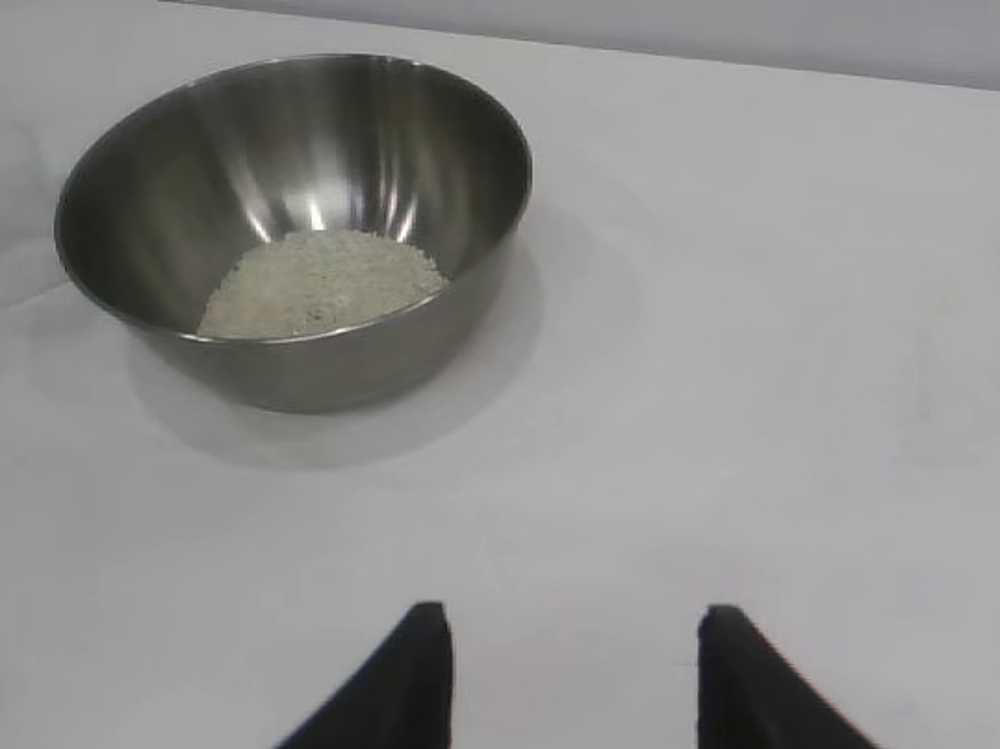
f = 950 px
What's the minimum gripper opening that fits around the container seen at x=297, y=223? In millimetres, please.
I'd say 180 mm.

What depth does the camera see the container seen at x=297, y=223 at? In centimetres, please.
It's 47.3 cm away.

